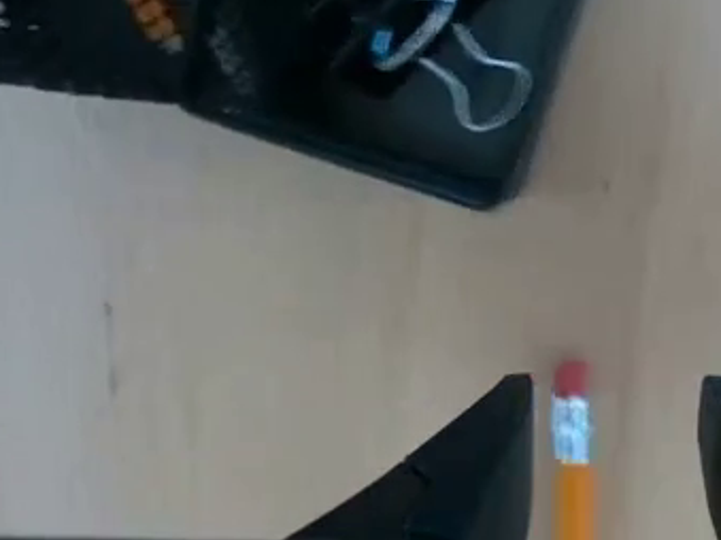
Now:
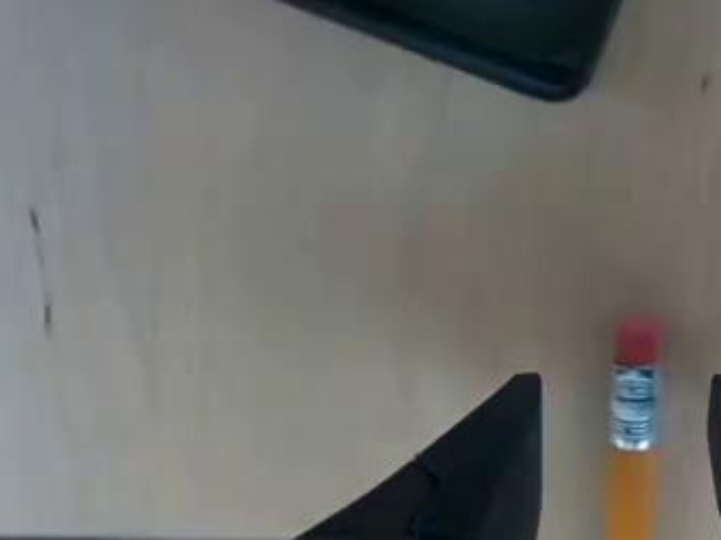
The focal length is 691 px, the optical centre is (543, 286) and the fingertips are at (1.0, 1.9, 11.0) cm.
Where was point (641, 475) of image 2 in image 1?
[583, 486]
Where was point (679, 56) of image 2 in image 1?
[584, 169]
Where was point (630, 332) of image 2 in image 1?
[564, 368]
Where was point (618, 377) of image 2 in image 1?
[559, 402]
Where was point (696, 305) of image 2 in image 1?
[610, 347]
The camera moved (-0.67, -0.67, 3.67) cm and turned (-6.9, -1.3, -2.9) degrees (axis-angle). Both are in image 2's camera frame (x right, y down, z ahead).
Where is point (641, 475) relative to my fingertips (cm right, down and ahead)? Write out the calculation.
In image 1: (583, 486)
Lens distortion: small
With the camera's turn undone = (583, 486) rotated by (6.9, 1.3, 2.9) degrees = (590, 401)
Parallax in y = 401 - 475 = -74 px
Pixels from centre = 401 - 286 = 115 px
Depth = (focal length * move down - pixels from centre * move ahead) / parallax = (691 * (-0.67) - 115 * 3.67) / (-74) = (-462.97 - 422.05) / (-74) = -885.02 / (-74) = 12.0 cm
Right of the camera = (x - centre x) * depth / focal length = (641 - 543) * 12.0 / 691 = 1.7 cm
Down from the camera = (y - centre y) * depth / focal length = (475 - 286) * 12.0 / 691 = 3.3 cm
From the fingertips = (right, down, depth) - fingertips = (1.7, 3.3, 12.0) - (1.0, 1.9, 11.0) = (0.7, 1.4, 1.0) cm
Would the fingertips close on that exact spot? maybe
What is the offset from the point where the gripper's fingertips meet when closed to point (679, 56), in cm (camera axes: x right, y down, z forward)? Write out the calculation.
In image 1: (584, 169)
Lens distortion: small
With the camera's turn undone = (584, 169) rotated by (6.9, 1.3, 2.9) degrees = (609, 84)
Parallax in x = 609 - 679 = -70 px
Pixels from centre = 609 - 543 = 66 px
Depth = (focal length * move right - pixels from centre * move ahead) / parallax = (691 * (-0.67) - 66 * 3.67) / (-70) = (-462.97 - 242.22) / (-70) = -705.19 / (-70) = 10.1 cm
Right of the camera = (x - centre x) * depth / focal length = (679 - 543) * 10.1 / 691 = 2.0 cm
Down from the camera = (y - centre y) * depth / focal length = (56 - 286) * 10.1 / 691 = -3.4 cm
From the fingertips = (right, down, depth) - fingertips = (2.0, -3.4, 10.1) - (1.0, 1.9, 11.0) = (1.0, -5.3, -0.9) cm
Would the fingertips close on that exact spot? no
